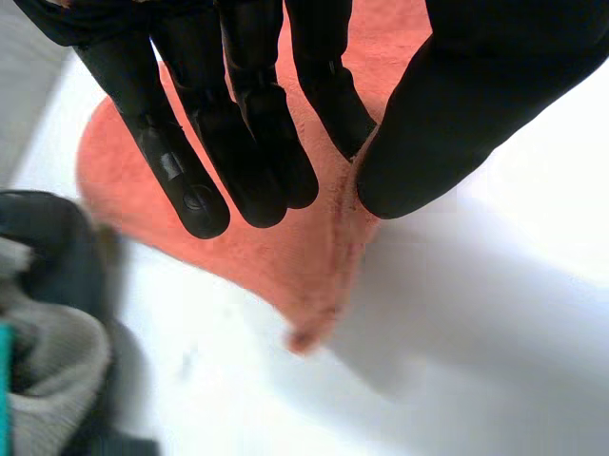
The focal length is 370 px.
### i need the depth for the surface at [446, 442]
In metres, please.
about 0.185 m

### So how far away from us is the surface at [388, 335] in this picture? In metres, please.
about 0.215 m

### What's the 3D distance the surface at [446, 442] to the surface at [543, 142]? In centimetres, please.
about 17.1 cm

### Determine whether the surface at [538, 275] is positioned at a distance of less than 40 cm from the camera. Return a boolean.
true

